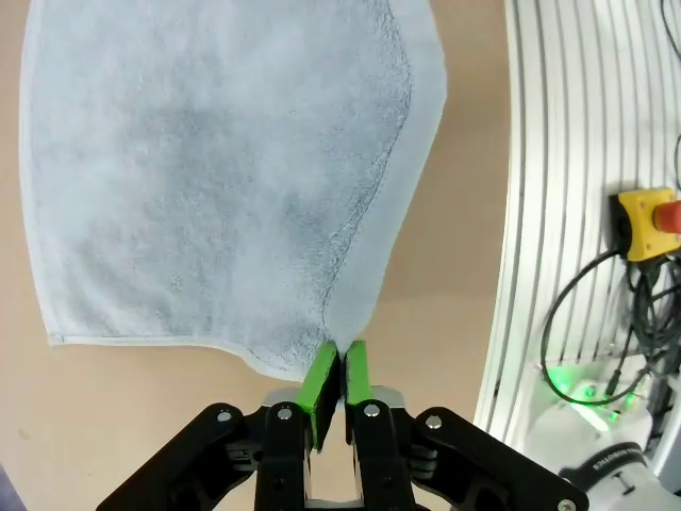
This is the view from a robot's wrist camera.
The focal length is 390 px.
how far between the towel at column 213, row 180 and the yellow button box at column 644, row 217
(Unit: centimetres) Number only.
43.9
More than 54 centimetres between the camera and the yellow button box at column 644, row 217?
no
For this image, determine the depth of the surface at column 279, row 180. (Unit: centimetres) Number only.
24.8
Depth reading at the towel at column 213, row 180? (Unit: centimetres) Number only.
25.5
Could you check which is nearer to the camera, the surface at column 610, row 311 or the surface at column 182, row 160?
surface at column 182, row 160
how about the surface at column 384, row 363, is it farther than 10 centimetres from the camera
yes
